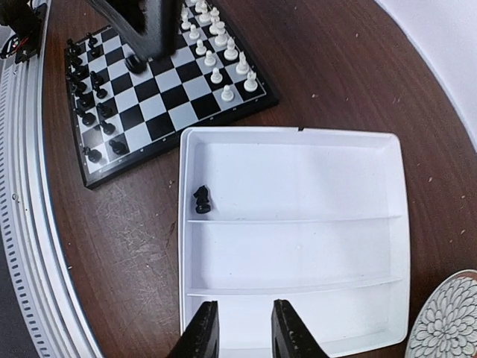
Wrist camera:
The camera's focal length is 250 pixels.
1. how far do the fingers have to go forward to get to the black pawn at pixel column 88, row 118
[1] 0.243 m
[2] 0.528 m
1
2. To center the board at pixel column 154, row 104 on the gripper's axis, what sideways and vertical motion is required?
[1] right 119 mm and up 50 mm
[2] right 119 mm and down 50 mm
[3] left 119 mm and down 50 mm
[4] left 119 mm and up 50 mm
4
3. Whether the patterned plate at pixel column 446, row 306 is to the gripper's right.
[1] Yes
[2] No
1
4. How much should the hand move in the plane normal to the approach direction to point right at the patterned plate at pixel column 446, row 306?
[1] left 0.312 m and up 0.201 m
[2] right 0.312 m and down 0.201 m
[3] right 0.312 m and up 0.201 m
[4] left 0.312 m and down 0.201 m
2
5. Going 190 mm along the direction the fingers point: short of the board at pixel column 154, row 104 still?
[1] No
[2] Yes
2
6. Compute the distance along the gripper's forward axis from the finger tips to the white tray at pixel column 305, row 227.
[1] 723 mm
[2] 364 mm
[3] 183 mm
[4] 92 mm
3
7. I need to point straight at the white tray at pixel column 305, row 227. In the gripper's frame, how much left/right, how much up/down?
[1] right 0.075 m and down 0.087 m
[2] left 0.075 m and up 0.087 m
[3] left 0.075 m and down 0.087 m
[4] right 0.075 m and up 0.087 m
1
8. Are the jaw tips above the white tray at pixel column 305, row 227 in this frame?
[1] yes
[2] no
2
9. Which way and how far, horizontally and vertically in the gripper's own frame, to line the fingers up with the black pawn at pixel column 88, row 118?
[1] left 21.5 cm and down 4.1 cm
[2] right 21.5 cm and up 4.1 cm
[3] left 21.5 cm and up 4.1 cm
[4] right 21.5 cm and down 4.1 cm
3
